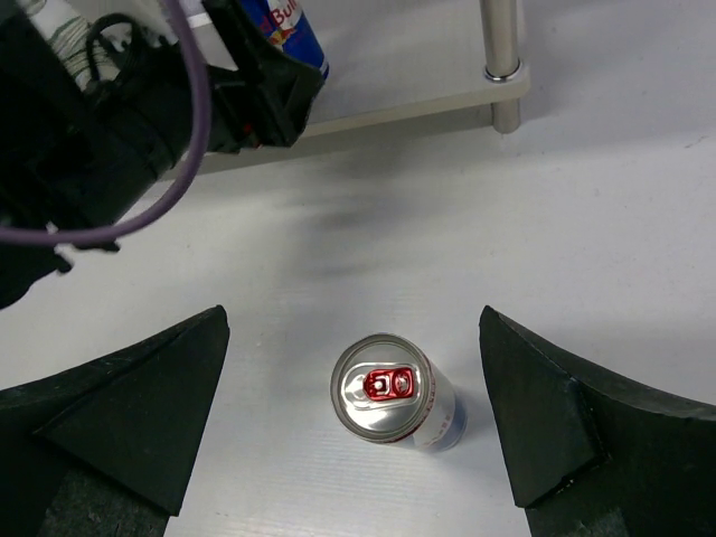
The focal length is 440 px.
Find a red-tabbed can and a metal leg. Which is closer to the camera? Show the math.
Red-tabbed can: at (392, 397), depth ≈ 20.8 cm
Metal leg: at (498, 64), depth ≈ 33.8 cm
Depths: 20.8 < 33.8
Answer: red-tabbed can
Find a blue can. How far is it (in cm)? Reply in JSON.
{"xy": [282, 21], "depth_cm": 34.9}
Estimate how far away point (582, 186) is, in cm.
35.9
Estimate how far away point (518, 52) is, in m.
0.336
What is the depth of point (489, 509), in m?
0.290
